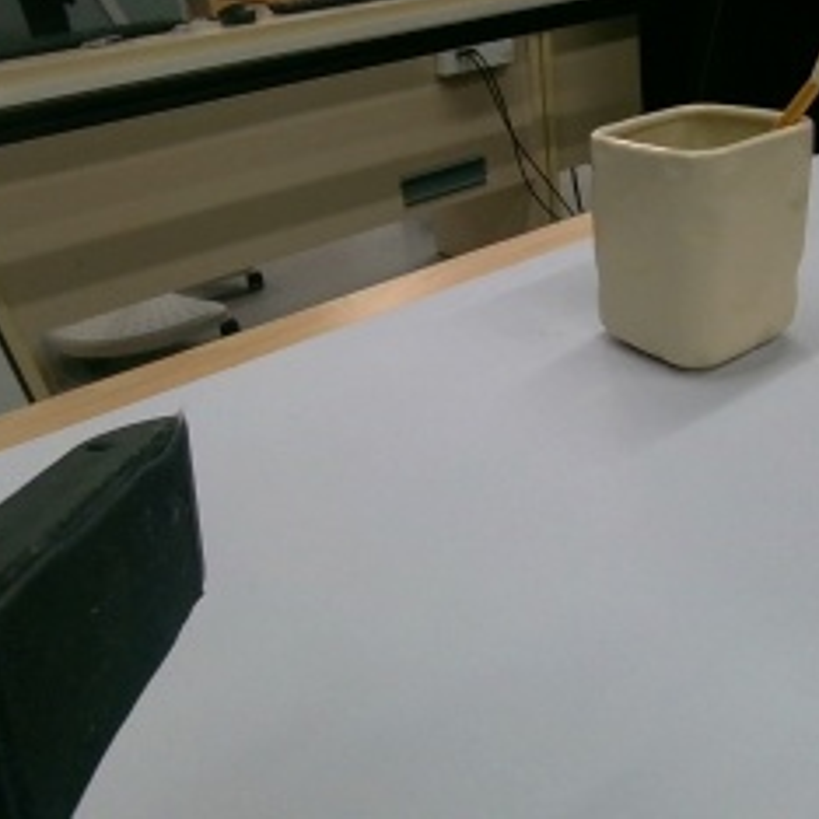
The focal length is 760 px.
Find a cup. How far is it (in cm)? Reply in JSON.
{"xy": [705, 236], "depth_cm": 32.7}
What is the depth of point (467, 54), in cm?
152.2
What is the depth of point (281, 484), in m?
0.33
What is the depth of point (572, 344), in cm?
41.1
